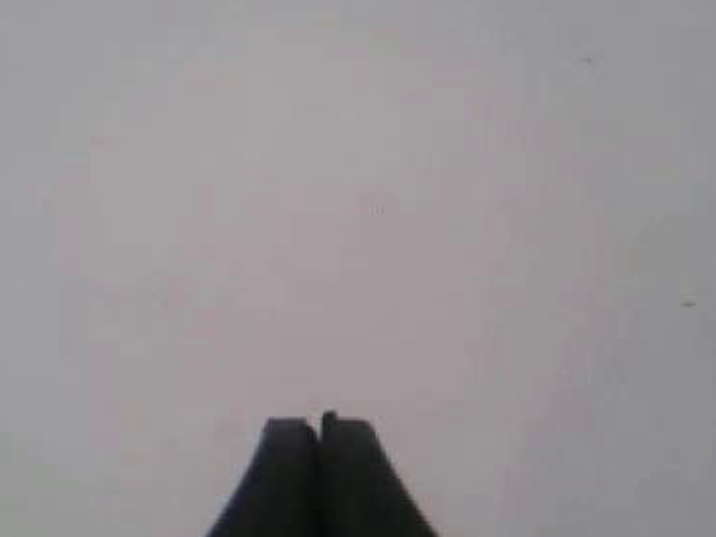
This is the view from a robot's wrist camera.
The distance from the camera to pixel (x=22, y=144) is 39 centimetres.
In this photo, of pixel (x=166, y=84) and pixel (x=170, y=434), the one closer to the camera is pixel (x=170, y=434).
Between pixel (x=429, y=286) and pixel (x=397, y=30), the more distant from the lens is pixel (x=397, y=30).
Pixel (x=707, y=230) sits 32 centimetres from the camera.
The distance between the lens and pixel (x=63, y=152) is 38 centimetres.
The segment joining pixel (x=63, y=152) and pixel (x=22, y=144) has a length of 2 centimetres.
